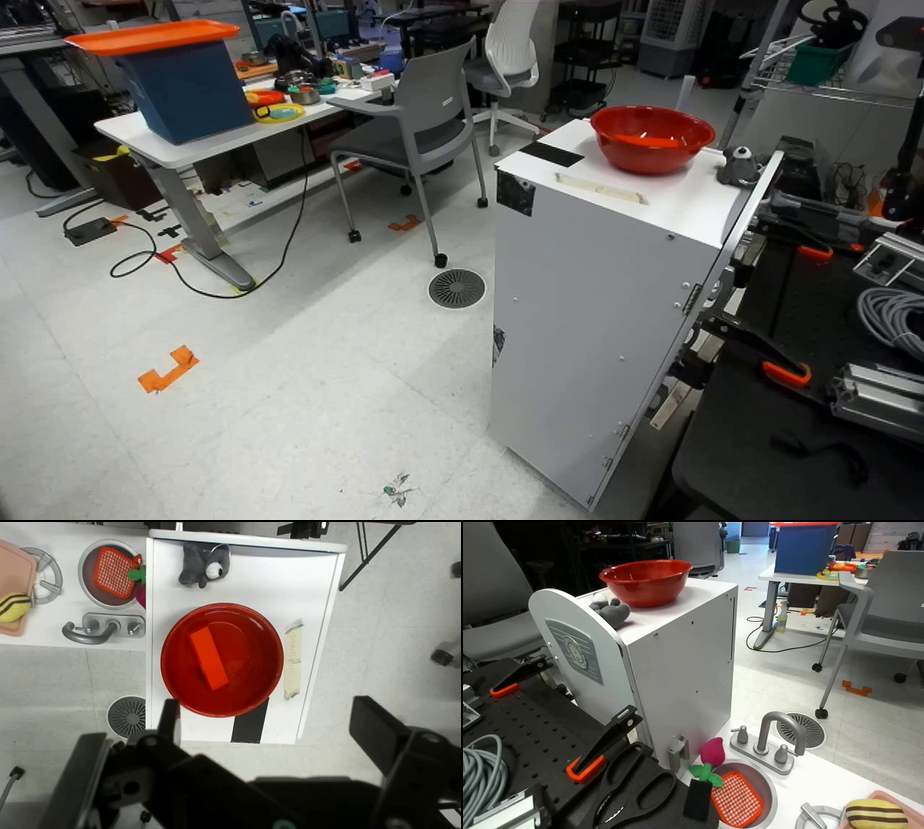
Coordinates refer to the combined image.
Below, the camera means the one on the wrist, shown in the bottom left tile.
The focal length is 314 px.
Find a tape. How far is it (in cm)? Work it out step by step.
Position in the image: (293, 661)
Edge pixels: (290, 699), (294, 622)
Size in the image = √((294 - 290)² + (699 - 622)²) = 77 px
True size ≈ 11.9 cm
Depth = focal length × true size / size in the image = 314 × 11.9 / 77 = 48.5 cm
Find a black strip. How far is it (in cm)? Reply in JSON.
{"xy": [251, 725], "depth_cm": 49.6}
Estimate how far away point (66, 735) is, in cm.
147.3
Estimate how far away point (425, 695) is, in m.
1.49
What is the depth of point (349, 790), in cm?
9.3
